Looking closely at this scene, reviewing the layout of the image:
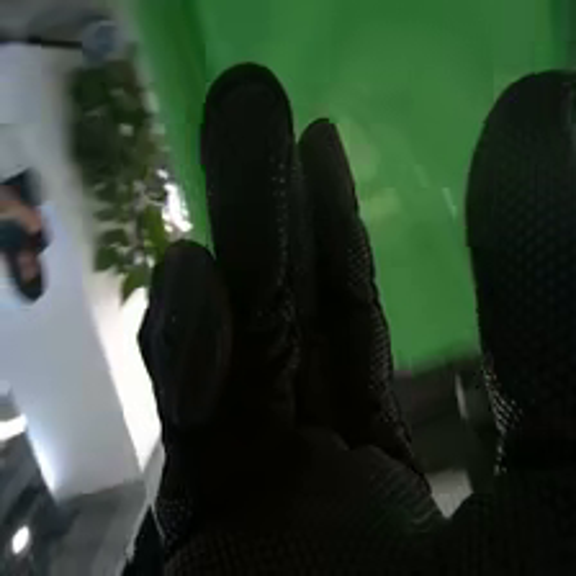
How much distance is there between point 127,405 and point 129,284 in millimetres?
701

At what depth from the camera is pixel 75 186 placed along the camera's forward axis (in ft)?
8.70

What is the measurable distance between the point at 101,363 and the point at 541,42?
339.5cm

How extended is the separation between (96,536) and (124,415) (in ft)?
2.59

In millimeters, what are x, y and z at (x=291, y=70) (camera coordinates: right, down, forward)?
(6, -536, 1283)

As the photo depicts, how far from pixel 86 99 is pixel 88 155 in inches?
11.50

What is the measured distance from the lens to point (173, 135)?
1320mm

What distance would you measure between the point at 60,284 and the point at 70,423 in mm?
853

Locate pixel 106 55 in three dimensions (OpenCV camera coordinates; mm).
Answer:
(-1721, -1215, 2693)

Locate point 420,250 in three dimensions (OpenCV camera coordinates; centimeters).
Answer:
(59.9, -9.1, 133.6)

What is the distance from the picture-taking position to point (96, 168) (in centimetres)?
272.1

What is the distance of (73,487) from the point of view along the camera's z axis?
10.119 feet

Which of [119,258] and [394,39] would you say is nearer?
[394,39]

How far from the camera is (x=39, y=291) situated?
2.31 meters

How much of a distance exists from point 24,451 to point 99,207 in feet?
5.56

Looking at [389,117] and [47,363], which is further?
[47,363]

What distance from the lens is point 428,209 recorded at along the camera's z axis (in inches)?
50.68

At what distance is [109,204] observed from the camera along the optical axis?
2806 mm

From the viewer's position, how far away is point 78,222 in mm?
2653

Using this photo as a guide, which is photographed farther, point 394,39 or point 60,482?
point 60,482

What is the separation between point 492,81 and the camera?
44.48 inches
